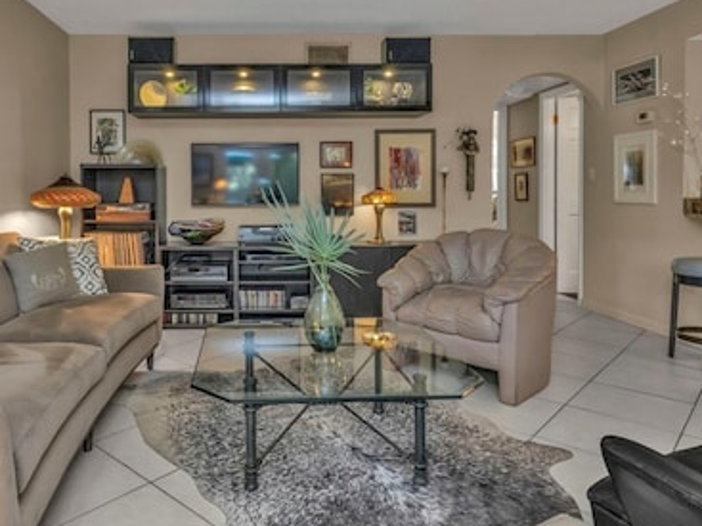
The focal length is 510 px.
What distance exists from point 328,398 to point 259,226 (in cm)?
290

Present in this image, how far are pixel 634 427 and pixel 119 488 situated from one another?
248 centimetres

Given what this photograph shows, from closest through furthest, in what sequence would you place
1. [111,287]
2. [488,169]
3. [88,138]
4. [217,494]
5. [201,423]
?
[217,494], [201,423], [111,287], [88,138], [488,169]

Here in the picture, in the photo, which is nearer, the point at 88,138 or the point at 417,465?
the point at 417,465

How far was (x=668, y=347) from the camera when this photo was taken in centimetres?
421

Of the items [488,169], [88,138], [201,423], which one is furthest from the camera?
[488,169]

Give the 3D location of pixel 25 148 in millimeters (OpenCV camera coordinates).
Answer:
(-2408, -845, 3389)

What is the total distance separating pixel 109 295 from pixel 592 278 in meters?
4.51

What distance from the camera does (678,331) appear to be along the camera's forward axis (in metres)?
4.39

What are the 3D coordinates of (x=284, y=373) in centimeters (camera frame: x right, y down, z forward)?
(-31, 48, 227)

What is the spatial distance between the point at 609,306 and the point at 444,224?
166 cm

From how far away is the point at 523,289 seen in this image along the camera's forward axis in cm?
309

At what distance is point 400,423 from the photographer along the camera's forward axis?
275cm

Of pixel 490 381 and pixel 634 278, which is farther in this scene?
pixel 634 278

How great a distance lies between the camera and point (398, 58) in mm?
4590

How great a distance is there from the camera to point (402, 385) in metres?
2.17

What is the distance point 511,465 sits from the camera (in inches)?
95.7

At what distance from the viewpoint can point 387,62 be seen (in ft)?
15.0

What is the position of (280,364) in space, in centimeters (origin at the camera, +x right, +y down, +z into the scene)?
(-35, 46, 239)

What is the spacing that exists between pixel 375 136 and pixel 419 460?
328 centimetres

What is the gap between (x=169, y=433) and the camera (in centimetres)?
250

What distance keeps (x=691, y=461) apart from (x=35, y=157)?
4083 millimetres
